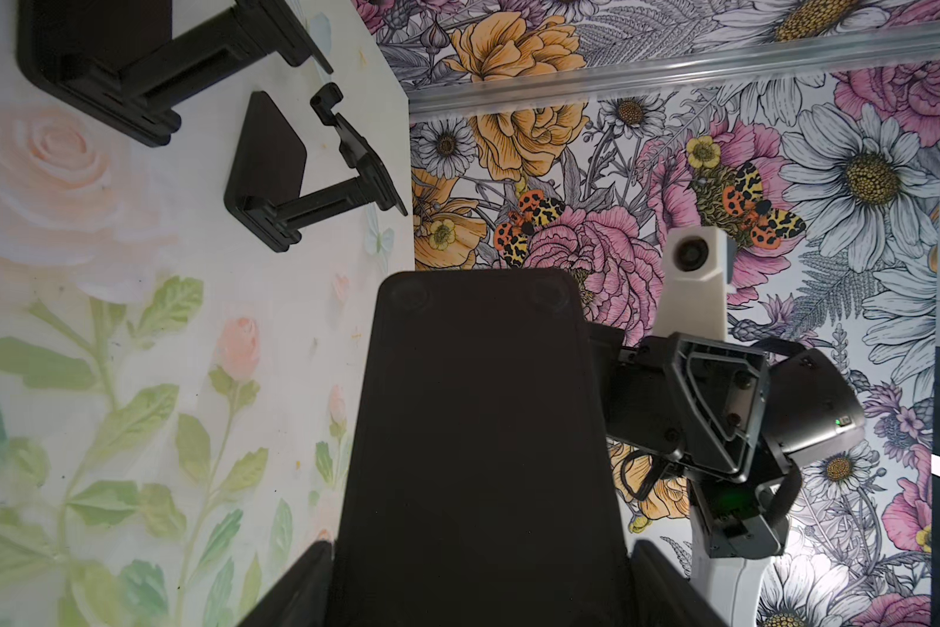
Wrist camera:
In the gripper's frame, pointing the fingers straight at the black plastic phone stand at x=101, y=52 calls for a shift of 210 millimetres to the left and 122 millimetres up.
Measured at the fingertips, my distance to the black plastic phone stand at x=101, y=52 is 312 millimetres.
